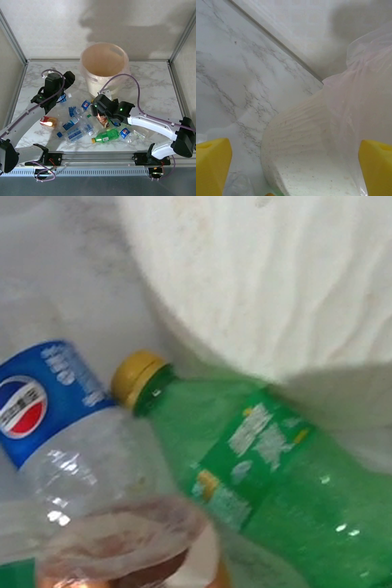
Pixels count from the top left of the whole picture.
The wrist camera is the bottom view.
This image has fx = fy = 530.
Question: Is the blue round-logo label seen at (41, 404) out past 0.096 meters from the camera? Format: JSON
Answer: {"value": true}

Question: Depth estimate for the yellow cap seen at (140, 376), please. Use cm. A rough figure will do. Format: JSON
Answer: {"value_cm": 25}

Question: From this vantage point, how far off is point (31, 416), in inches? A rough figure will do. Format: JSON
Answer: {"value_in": 9}

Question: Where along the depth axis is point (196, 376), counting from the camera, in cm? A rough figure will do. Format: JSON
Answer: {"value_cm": 29}

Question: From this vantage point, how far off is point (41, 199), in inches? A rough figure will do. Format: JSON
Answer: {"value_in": 14}

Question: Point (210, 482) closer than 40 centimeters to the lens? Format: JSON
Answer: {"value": true}

